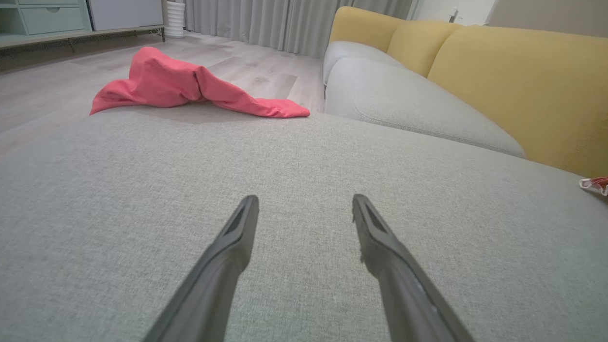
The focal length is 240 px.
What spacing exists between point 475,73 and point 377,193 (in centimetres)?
116.3

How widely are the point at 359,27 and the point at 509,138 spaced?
7.537 ft

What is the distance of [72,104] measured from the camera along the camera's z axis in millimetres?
1071

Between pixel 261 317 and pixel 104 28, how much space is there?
247.3 cm

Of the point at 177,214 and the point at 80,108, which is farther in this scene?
the point at 80,108

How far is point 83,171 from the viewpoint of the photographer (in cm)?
21.9

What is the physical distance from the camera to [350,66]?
1.212 meters

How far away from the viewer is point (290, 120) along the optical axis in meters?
0.386

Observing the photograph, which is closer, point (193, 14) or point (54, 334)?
point (54, 334)

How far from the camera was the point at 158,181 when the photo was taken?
221 mm

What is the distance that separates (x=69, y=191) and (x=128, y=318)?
0.136 m

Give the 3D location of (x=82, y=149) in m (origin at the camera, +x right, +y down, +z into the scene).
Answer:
(-0.241, -0.024, 0.248)

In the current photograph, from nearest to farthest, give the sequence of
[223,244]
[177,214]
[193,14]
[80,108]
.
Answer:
[223,244]
[177,214]
[80,108]
[193,14]

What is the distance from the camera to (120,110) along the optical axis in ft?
1.136

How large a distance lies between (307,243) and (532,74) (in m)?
1.025

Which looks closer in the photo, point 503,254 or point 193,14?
point 503,254

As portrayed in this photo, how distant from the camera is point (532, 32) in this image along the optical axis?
867mm

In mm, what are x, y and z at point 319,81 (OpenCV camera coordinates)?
(157, -878, 2353)

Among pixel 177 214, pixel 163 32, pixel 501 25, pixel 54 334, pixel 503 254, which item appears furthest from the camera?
pixel 163 32

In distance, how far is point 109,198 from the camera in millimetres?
197

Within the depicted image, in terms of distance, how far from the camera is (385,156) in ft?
1.078

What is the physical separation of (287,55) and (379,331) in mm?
3486

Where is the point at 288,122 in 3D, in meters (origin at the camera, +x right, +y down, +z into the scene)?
(-0.024, -0.076, 0.377)
